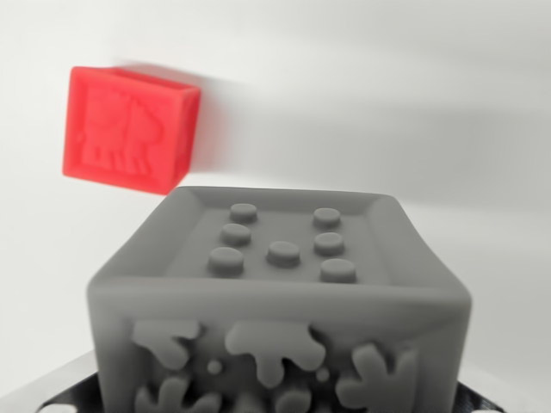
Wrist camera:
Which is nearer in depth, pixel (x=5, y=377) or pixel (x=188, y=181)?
The closer one is pixel (x=188, y=181).
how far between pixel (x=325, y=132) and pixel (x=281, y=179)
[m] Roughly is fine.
0.04 m or so.
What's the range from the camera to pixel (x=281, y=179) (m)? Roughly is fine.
The depth is 0.27 m.
